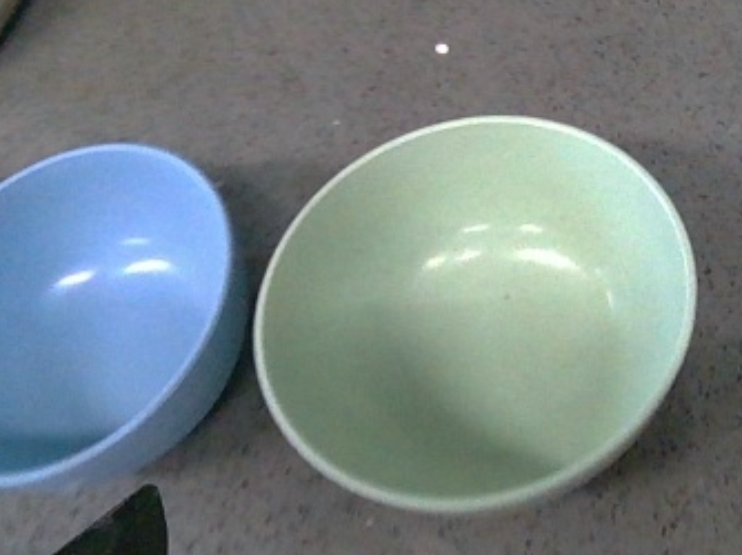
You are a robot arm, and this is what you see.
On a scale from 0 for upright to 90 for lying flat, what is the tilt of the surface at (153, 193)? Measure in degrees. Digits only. 22
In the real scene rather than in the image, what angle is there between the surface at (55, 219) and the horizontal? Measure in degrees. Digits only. 69
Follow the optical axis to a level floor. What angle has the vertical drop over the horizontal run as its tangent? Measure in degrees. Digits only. 53
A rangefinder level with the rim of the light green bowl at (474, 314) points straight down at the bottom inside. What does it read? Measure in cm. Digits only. 5.4
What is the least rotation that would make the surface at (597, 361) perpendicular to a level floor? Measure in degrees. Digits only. 84
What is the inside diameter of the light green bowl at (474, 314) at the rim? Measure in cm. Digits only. 12.3
